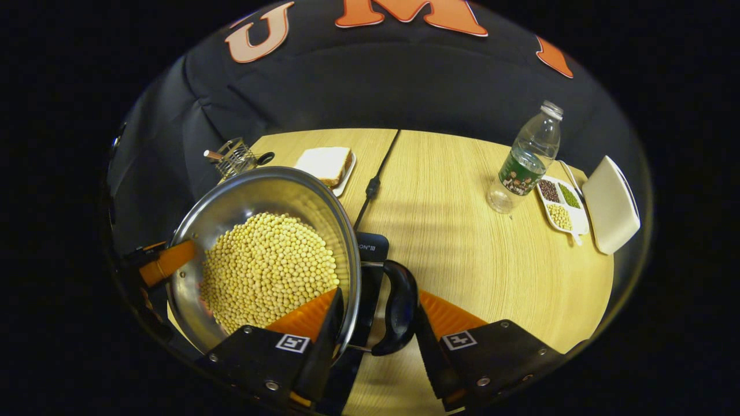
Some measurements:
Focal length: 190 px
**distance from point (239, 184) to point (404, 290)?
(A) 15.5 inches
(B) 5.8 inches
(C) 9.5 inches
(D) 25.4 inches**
(C) 9.5 inches

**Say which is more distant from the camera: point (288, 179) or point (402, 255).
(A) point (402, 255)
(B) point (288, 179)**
(A) point (402, 255)

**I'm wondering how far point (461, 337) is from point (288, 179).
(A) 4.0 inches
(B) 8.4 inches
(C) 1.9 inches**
(B) 8.4 inches

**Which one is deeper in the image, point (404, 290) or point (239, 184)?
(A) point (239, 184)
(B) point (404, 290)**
(A) point (239, 184)

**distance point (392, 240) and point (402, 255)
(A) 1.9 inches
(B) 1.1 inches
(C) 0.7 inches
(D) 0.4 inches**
(B) 1.1 inches

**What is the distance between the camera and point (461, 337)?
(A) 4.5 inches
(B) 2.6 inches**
(B) 2.6 inches

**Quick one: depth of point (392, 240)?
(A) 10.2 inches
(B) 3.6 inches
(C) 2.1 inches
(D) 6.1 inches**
(A) 10.2 inches

